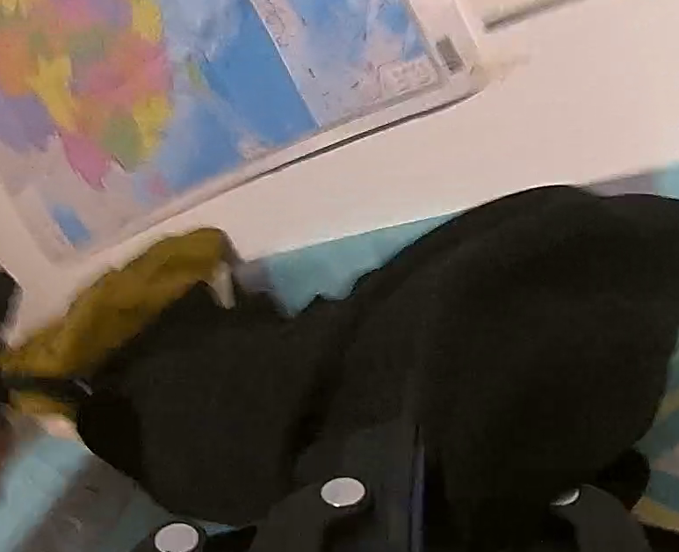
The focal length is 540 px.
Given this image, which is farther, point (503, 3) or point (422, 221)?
point (422, 221)

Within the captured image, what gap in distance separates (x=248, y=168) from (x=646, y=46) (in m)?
0.371

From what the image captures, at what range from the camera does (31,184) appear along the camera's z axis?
792 mm

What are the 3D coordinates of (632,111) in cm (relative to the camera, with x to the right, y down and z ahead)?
(18.9, -10.9, 30.6)

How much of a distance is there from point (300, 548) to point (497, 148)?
0.354 m

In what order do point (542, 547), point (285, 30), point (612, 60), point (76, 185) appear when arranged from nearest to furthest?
point (542, 547) < point (612, 60) < point (285, 30) < point (76, 185)

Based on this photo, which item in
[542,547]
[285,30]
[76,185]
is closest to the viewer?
[542,547]

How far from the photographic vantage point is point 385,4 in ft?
1.166

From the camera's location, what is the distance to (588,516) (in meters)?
0.069

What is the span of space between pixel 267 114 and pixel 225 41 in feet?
0.254

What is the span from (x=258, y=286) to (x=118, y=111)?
0.260 meters

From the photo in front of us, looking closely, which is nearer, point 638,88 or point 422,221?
point 638,88

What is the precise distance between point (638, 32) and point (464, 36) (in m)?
0.119

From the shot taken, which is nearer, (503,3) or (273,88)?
(503,3)

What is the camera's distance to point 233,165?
0.527 m

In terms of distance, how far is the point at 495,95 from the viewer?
35.2 centimetres

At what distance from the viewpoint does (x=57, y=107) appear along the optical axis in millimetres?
631

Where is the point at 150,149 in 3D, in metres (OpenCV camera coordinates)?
(-0.218, -0.137, 0.576)

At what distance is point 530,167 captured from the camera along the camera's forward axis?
0.369 meters

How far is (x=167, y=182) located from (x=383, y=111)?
298 millimetres

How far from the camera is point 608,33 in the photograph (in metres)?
0.286

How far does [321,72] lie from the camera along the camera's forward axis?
41.6 centimetres

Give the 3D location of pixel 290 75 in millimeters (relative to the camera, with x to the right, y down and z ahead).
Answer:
(-46, -167, 433)
